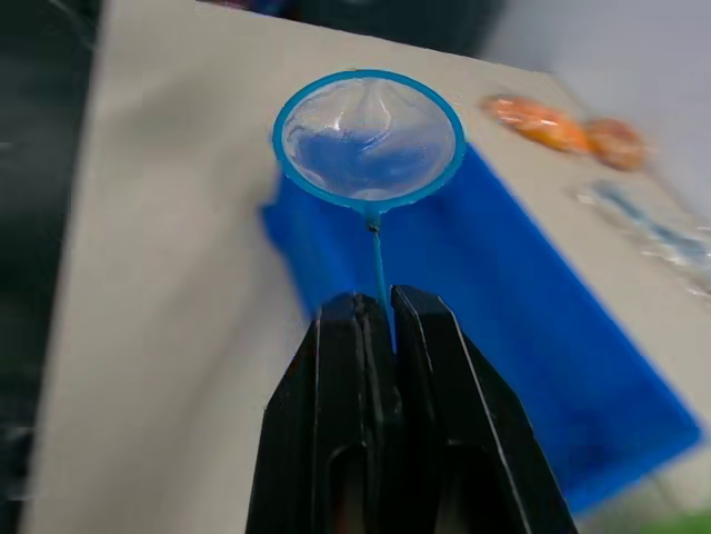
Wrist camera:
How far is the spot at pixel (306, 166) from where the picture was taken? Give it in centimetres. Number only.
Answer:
16
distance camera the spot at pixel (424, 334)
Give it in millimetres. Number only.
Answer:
70
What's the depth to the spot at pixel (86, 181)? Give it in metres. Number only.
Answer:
0.32
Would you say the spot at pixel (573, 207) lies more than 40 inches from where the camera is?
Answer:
nope
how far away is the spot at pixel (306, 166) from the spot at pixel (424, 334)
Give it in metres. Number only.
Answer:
0.11
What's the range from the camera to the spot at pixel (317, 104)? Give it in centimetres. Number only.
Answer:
17
